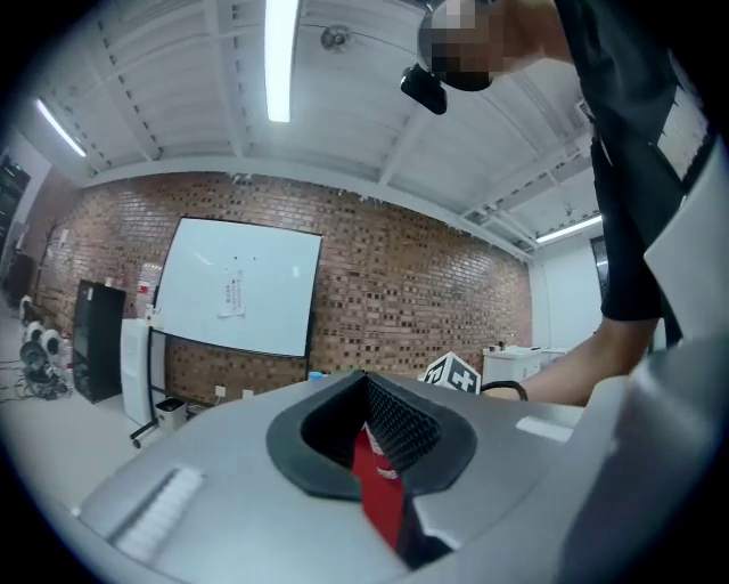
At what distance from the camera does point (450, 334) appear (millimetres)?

1893

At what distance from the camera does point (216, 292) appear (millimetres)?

972

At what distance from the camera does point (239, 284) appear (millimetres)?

1033

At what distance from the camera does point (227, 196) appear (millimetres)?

1349

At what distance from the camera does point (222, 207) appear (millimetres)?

1322

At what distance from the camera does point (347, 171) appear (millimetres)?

1919

